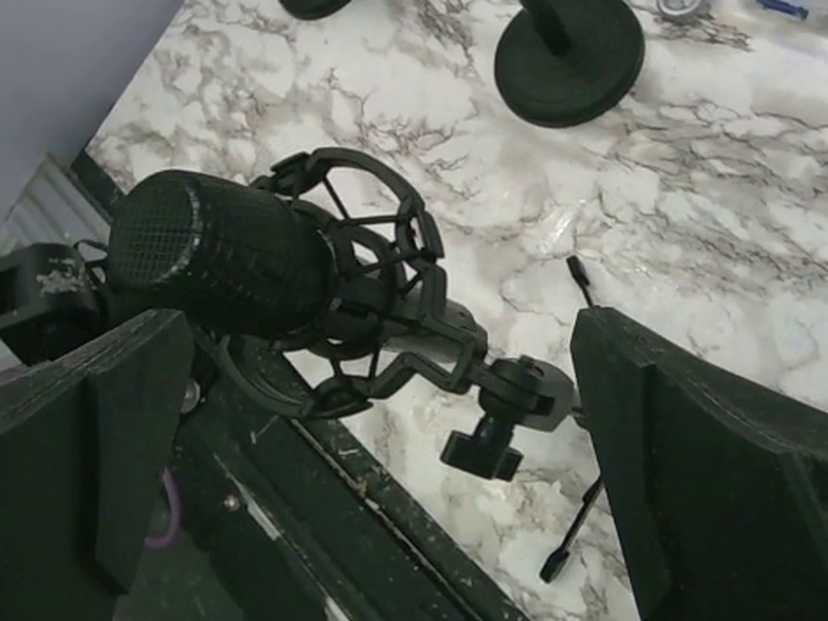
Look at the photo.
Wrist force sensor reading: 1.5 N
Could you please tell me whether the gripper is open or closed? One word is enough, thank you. Open
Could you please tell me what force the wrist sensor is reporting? The wrist sensor is reporting a force of 1.5 N.
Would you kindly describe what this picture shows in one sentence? Two dark gripper fingers frame a black microphone in a shock mount, at the edge of a white marble-patterned surface with a round black base further back.
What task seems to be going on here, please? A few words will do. Handling a microphone and its mount
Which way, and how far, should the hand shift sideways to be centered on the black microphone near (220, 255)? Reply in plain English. That's 1.7 inches to the left.
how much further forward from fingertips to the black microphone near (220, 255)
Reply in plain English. Something like 1.2 inches.
